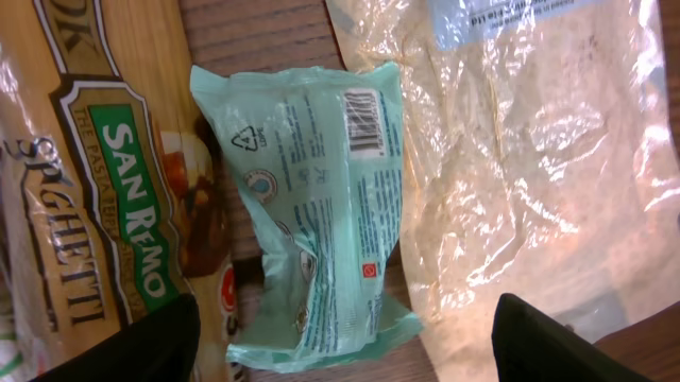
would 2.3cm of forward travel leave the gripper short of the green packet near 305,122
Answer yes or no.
yes

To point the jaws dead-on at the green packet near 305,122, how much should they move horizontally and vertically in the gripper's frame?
Go 1.3cm to the left and 3.9cm up.

